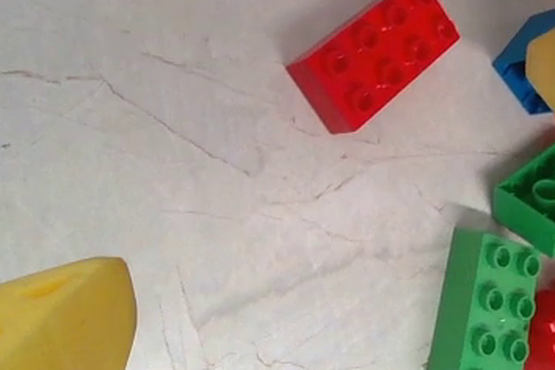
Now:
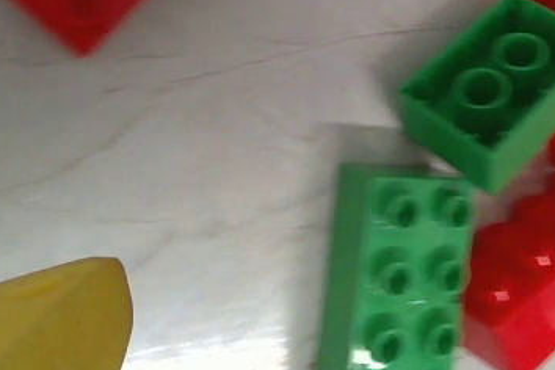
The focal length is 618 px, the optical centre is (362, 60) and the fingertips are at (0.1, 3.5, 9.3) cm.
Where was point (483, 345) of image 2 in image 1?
[540, 363]
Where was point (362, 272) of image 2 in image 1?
[474, 292]
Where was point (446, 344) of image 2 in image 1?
[519, 353]
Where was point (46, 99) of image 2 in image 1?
[313, 155]
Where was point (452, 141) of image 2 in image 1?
[531, 219]
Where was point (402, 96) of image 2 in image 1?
[498, 191]
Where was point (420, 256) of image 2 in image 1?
[507, 291]
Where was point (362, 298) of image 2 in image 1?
[473, 309]
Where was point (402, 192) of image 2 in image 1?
[500, 245]
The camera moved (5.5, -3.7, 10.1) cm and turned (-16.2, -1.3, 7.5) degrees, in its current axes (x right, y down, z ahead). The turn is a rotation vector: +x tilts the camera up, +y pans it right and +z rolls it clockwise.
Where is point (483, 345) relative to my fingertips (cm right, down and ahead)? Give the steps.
Same point in image 1: (540, 363)
Lens distortion: small
Corrected for the turn = (540, 363) rotated by (16.2, 1.3, -7.5) degrees = (564, 146)
Parallax in y = 146 − 345 = -199 px
Pixels from centre = 146 − 60 = 86 px
Depth = (focal length × move down − pixels from centre × move ahead) / parallax = (618 × (-3.7) − 86 × 10.1) / (-199) = (-2286.6 − 868.6) / (-199) = -3155.2 / (-199) = 15.9 cm
Right of the camera = (x − centre x) × depth / focal length = (483 − 362) × 15.9 / 618 = 3.1 cm
Down from the camera = (y − centre y) × depth / focal length = (345 − 60) × 15.9 / 618 = 7.3 cm
From the fingertips = (right, down, depth) − fingertips = (3.1, 7.3, 15.9) − (0.1, 3.5, 9.3) = (3.0, 3.8, 6.6) cm
If I closed now, would that point be between the fingertips? no
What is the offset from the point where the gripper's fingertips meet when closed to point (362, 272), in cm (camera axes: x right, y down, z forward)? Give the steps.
Same point in image 1: (474, 292)
Lens distortion: small
Corrected for the turn = (474, 292) rotated by (16.2, 1.3, -7.5) degrees = (498, 92)
Parallax in y = 92 − 272 = -180 px
Pixels from centre = 92 − 60 = 32 px
Depth = (focal length × move down − pixels from centre × move ahead) / parallax = (618 × (-3.7) − 32 × 10.1) / (-180) = (-2286.6 − 323.2) / (-180) = -2609.8 / (-180) = 14.5 cm
Right of the camera = (x − centre x) × depth / focal length = (362 − 362) × 14.5 / 618 = 0.0 cm
Down from the camera = (y − centre y) × depth / focal length = (272 − 60) × 14.5 / 618 = 5.0 cm
From the fingertips = (right, down, depth) − fingertips = (0.0, 5.0, 14.5) − (0.1, 3.5, 9.3) = (-0.1, 1.5, 5.2) cm
If I closed now, would that point be between the fingertips? no
